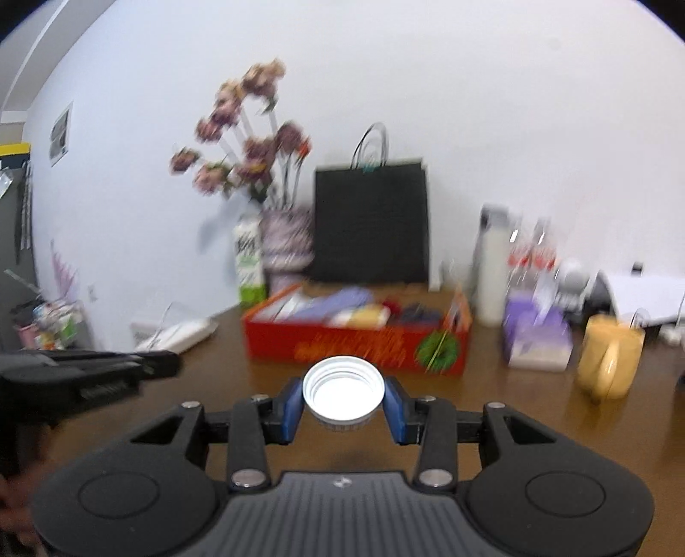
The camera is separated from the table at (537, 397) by 33 centimeters.
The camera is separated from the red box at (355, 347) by 43 centimeters.
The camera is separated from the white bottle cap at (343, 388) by 14 centimeters.
